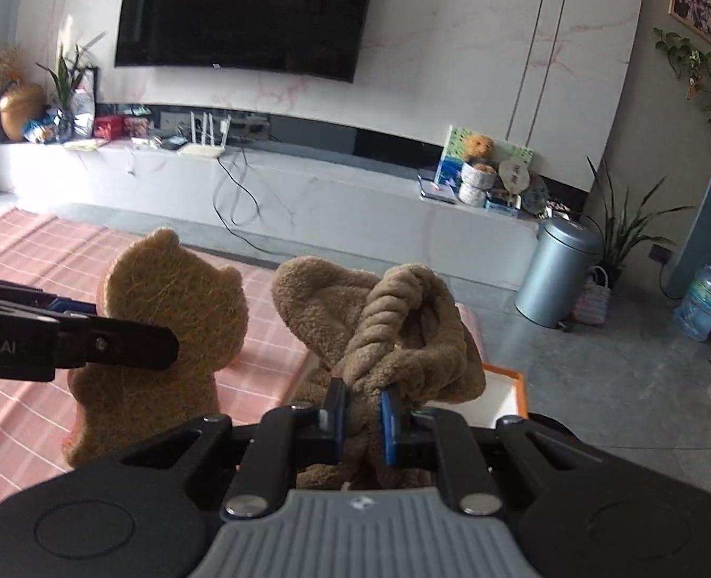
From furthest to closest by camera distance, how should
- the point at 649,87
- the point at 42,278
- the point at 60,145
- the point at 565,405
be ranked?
the point at 60,145 → the point at 649,87 → the point at 565,405 → the point at 42,278

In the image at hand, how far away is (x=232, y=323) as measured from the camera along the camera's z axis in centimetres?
18.3

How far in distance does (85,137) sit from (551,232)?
2.33 m

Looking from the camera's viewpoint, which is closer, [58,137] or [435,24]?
[435,24]

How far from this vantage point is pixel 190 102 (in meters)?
1.68

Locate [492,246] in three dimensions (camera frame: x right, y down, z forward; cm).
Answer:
(56.7, -17.7, 158.6)

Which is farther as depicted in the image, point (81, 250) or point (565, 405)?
point (565, 405)

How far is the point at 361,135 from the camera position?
168.7 cm

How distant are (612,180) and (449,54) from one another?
96.4 cm

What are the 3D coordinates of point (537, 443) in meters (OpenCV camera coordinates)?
(0.043, 0.036, 0.082)

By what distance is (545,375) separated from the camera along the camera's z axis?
1236 mm

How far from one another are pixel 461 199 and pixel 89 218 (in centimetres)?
174.6

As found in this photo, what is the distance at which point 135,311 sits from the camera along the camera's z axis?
153 mm

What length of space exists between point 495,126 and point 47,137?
7.632ft

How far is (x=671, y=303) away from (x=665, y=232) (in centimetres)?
45.6

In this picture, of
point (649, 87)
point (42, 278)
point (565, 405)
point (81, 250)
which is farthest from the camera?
point (649, 87)

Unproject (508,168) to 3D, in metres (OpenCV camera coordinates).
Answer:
(0.653, -0.517, 1.574)

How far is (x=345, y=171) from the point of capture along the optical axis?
1.68m

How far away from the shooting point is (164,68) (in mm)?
1594

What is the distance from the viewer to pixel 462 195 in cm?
162.2

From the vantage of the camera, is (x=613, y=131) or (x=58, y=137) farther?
(x=58, y=137)

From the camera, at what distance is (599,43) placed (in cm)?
126.1

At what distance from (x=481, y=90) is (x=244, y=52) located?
40.15 inches
